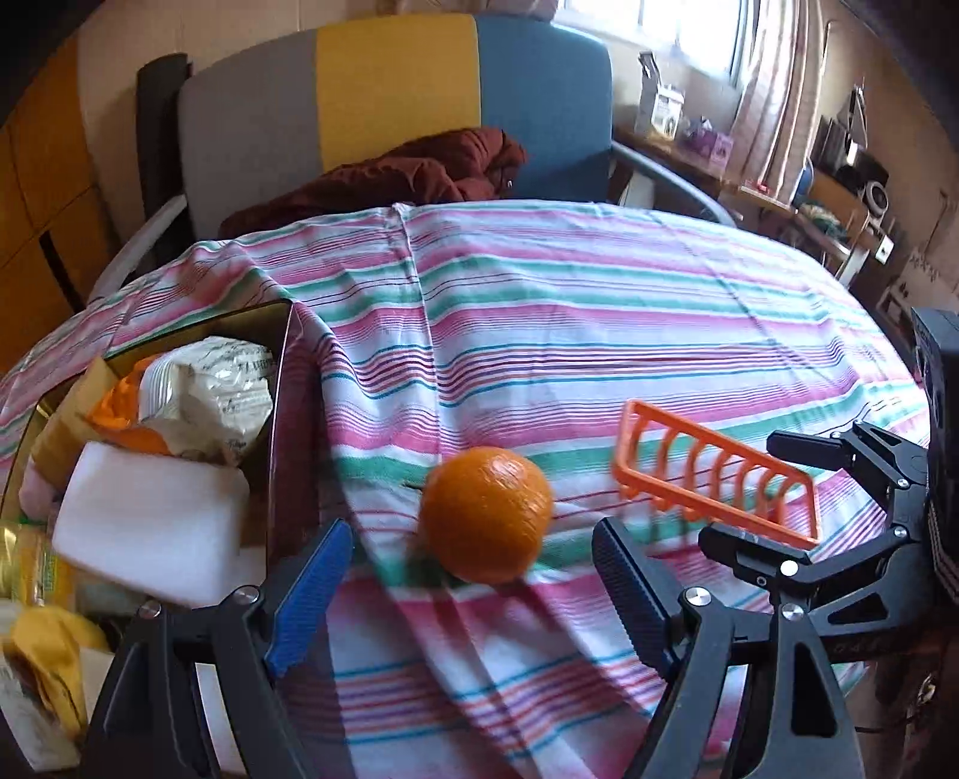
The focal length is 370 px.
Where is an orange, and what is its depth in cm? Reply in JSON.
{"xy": [485, 515], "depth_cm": 12.1}
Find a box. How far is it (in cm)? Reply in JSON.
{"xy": [282, 383], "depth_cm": 13.7}
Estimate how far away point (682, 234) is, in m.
0.383
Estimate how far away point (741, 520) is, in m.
0.134
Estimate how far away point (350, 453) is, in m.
0.157
